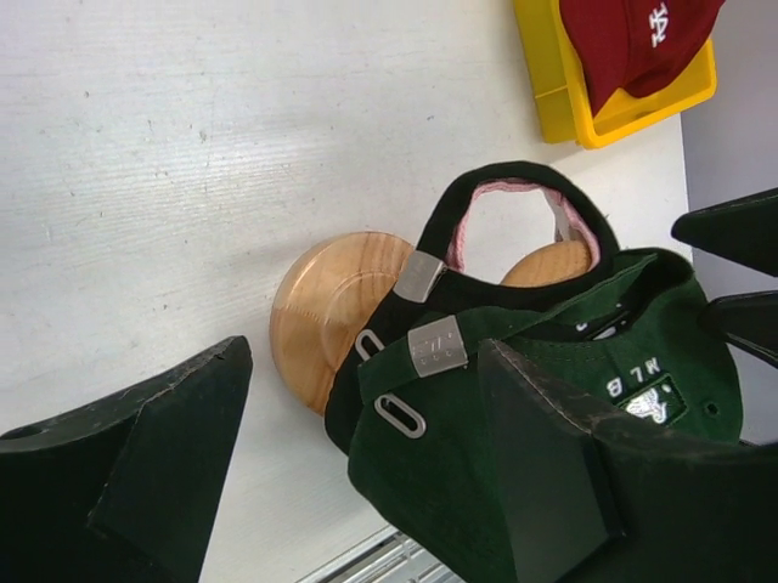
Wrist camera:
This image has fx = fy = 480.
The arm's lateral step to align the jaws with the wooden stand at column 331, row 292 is 3.2 centimetres to the left.
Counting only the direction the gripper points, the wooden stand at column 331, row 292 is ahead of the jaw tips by 14.5 centimetres.
